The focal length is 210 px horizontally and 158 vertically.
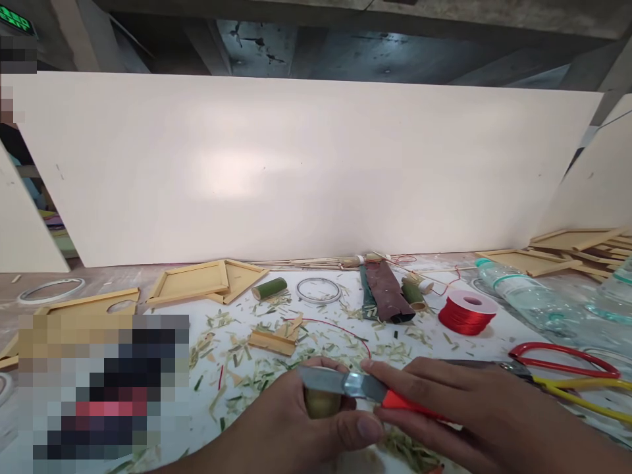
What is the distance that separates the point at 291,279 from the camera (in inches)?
17.32

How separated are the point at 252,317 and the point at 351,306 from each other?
6.62 inches

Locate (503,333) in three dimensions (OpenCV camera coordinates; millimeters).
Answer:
(281, 193, 346)

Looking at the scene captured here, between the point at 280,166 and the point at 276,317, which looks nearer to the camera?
the point at 276,317

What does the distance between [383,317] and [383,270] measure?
0.495 ft

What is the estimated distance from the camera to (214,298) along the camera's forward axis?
361 mm

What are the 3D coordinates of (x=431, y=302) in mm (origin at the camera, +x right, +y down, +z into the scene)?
(210, 159, 406)

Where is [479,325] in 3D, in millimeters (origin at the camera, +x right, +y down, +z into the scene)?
(231, 168, 323)

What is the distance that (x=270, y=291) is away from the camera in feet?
1.255

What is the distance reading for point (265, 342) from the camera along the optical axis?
0.284 m

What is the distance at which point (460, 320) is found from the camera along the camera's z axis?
0.322 meters

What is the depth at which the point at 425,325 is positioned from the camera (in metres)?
0.346

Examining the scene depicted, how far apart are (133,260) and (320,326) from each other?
532mm

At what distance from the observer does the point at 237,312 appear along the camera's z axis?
34.1 centimetres

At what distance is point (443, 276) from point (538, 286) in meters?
0.139

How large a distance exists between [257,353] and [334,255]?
0.354 metres

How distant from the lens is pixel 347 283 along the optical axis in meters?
0.442

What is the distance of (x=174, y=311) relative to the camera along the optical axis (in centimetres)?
33.3

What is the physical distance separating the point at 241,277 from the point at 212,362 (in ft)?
0.696
